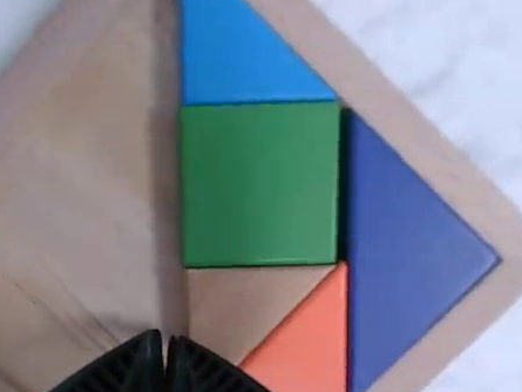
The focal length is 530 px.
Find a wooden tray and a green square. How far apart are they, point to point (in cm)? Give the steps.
Wooden tray: pixel (24, 254), depth ≈ 12.3 cm
Green square: pixel (258, 161), depth ≈ 11.3 cm
Difference in the image plane ≈ 5.7 cm
Depth difference = 12.3 − 11.3 = 1.0 cm
Distance = √(difference in the image plane² + depth difference²) = √(5.7² + 1.0²) = 5.8 cm
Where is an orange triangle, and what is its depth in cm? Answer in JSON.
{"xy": [297, 363], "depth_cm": 12.1}
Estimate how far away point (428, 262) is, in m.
0.119
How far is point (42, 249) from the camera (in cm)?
12.3
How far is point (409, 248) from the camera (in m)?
0.118
